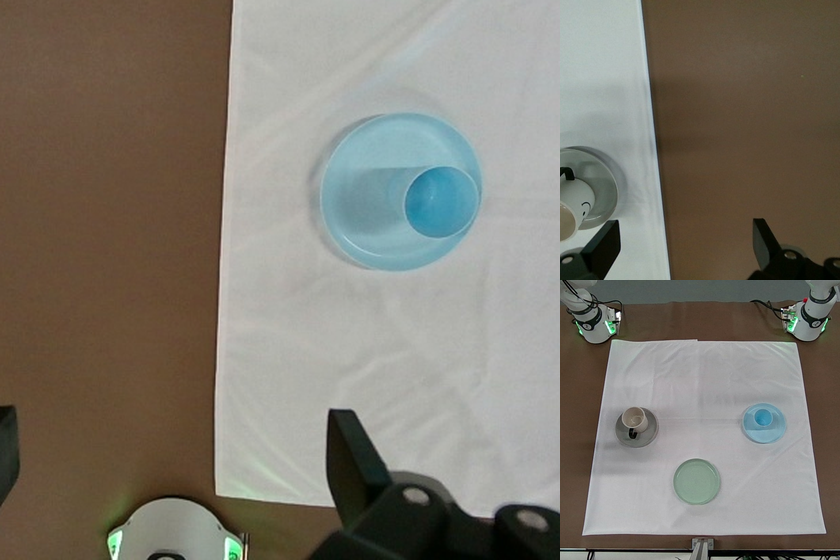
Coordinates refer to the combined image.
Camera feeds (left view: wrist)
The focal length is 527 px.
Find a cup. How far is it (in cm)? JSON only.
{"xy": [440, 202], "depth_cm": 56.3}
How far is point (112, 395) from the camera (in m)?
0.692
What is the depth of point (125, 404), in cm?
69.4
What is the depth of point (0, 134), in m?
0.620
